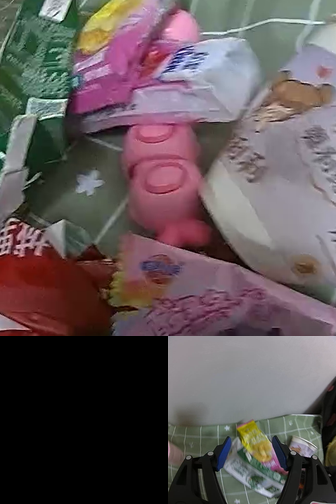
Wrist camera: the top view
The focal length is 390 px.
Roughly how far is pixel (155, 298) from the red wrapper at (35, 319) in the actual scene? I need it in centimetres. Number only.
3.8

What's the distance to the pink wrapper at (250, 319) from the camera position? I need it in centimetres. Number only.
10.6

Pixel (324, 193) or pixel (67, 199), which one's closer?
pixel (324, 193)

please estimate depth for the red wrapper at (35, 319)
I need it in centimetres. Number only.
10.6

depth of pixel (155, 298)
I need it in centimetres. Number only.
11.7

Say the depth of pixel (324, 326). I need it in centimetres. Number only.
9.6

Checking: how far is pixel (301, 107) from my camera right now? I need it in centimetres. Number only.
12.8

Does pixel (252, 313) or pixel (89, 238) sit farther from the camera?
pixel (89, 238)

